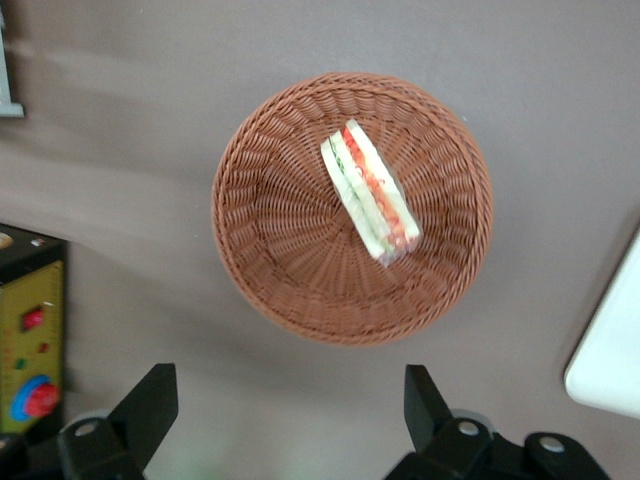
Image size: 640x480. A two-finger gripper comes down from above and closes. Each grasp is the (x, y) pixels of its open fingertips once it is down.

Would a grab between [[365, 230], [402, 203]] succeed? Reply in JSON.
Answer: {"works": false, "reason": "too_narrow"}

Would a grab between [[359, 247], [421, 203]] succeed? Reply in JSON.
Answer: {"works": true}

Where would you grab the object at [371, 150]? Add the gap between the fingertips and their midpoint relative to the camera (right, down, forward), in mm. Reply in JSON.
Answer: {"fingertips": [[345, 246], [425, 185]], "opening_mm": 90, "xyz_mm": [55, -25, 350]}

